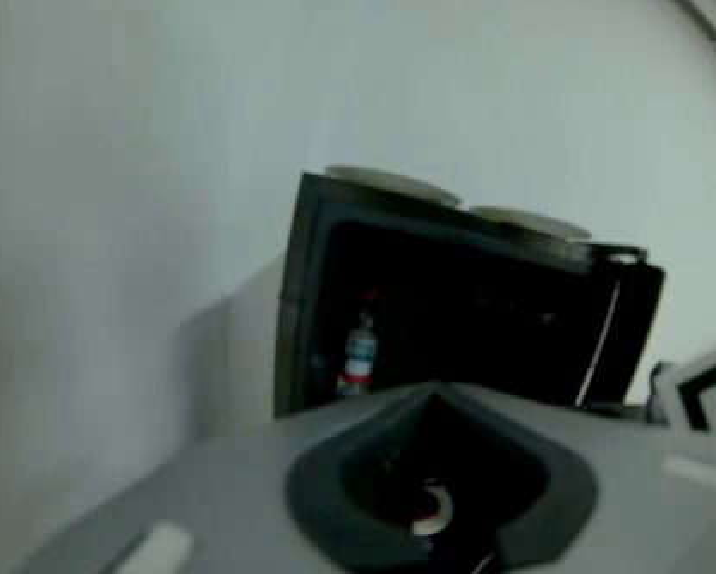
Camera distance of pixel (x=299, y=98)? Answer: 54.5 centimeters
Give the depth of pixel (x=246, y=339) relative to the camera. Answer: 67.6 centimeters
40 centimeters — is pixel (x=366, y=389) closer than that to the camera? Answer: no
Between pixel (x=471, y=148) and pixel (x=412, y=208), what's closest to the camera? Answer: pixel (x=412, y=208)
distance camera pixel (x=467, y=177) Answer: 57.5 centimeters
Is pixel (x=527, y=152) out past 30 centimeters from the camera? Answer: yes
